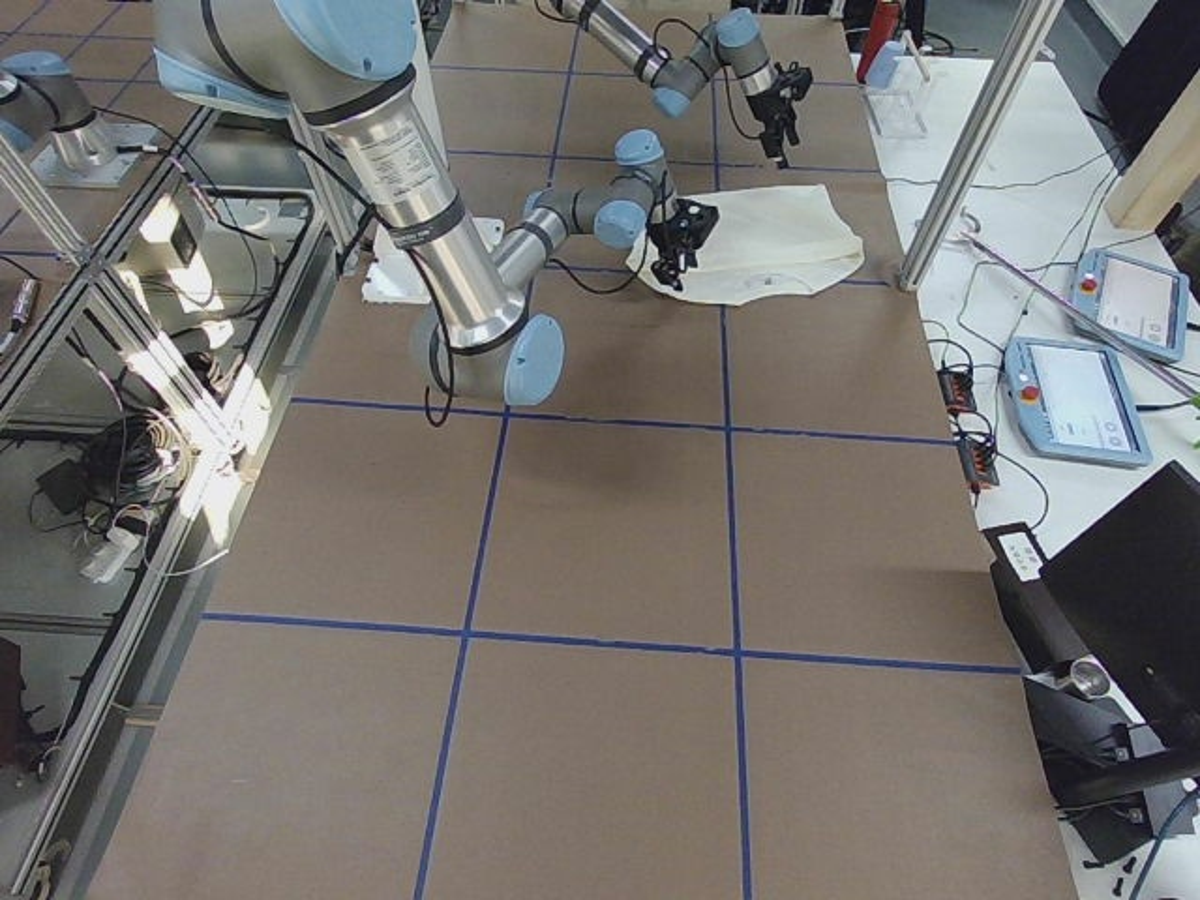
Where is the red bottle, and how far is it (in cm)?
(880, 29), 197.8 cm
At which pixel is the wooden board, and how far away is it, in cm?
(1165, 171), 159.1 cm
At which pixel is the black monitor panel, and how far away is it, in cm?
(1129, 576), 86.1 cm
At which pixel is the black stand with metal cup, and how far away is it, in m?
(1116, 792), 0.954 m
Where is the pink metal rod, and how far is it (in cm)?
(1082, 312), 150.2 cm
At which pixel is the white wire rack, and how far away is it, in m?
(897, 107), 2.009 m
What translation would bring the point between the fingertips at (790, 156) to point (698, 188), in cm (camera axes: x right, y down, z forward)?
-19.5, 4.3, 7.9
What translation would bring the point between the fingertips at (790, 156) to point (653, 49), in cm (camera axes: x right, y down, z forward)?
-31.9, -16.3, -13.8
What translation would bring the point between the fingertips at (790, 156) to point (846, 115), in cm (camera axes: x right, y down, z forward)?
22.2, -21.8, 26.8
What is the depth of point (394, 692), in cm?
97.2
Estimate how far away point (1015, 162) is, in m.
1.877
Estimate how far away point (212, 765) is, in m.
0.917
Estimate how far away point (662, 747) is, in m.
0.932
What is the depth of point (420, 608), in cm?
104.2
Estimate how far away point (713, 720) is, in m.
0.953
